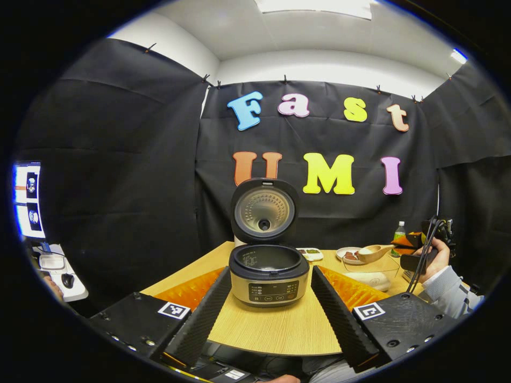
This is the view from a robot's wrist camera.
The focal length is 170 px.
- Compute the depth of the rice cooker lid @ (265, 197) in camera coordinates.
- 21.8 in.
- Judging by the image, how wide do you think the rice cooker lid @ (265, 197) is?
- 8.5 in.
